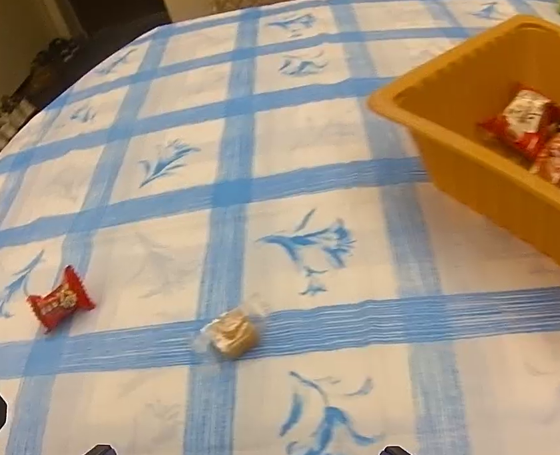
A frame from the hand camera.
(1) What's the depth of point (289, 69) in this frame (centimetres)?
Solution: 47.1
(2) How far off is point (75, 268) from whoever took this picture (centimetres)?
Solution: 33.1
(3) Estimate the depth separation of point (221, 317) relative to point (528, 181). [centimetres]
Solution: 4.3
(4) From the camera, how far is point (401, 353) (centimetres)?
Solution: 23.9
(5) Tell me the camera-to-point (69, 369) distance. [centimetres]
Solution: 27.0
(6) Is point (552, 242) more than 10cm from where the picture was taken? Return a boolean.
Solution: true
